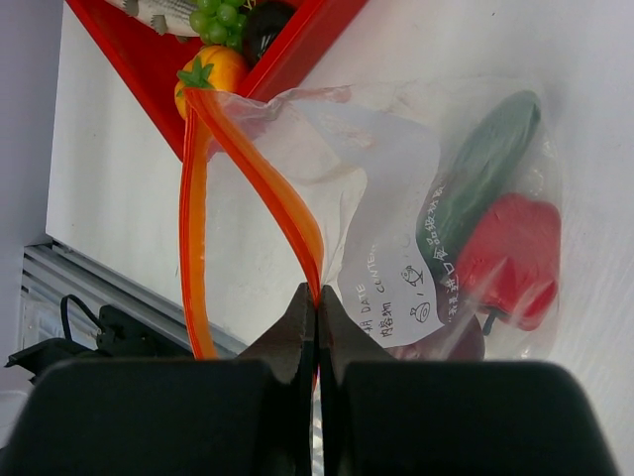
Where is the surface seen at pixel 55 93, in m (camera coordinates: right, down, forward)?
(-0.404, -0.227, 0.585)

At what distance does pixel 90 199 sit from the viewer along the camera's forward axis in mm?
546

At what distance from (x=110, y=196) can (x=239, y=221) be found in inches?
8.69

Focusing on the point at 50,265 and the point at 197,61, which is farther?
the point at 50,265

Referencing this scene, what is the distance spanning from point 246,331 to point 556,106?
0.37 m

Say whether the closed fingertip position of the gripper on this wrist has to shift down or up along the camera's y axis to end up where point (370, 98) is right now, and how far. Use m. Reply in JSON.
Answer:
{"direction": "up", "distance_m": 0.150}

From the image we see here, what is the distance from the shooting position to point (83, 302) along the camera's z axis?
0.58m

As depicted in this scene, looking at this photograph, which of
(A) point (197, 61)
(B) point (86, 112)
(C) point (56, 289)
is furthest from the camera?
(C) point (56, 289)

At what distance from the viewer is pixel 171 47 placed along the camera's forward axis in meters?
0.43

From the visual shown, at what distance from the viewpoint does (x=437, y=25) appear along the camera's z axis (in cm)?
32.3

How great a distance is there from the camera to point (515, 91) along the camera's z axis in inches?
11.93

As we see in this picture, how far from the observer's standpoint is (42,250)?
0.63 meters

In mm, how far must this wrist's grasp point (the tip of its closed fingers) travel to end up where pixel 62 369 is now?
117

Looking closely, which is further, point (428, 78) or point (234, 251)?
point (234, 251)

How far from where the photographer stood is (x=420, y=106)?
33.7cm

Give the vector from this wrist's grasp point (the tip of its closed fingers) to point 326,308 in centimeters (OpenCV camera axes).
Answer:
(0.3, 0.0, -3.4)

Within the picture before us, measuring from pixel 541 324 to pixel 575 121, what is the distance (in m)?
0.16

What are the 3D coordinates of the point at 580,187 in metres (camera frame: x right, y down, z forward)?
(0.197, -0.041, 0.291)

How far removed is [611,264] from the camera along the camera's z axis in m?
0.29

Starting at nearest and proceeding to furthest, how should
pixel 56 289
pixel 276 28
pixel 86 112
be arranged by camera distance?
pixel 276 28 → pixel 86 112 → pixel 56 289

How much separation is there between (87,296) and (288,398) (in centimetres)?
63.1

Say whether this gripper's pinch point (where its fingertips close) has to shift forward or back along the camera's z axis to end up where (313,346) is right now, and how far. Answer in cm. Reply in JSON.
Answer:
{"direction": "back", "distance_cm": 5.7}

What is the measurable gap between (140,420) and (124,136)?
54.9cm

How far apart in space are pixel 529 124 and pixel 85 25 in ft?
1.44

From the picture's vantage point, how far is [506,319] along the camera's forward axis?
0.31 m

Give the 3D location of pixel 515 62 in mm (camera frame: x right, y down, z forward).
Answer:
(153, -140, 301)

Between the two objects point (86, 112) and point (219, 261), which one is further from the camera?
point (86, 112)
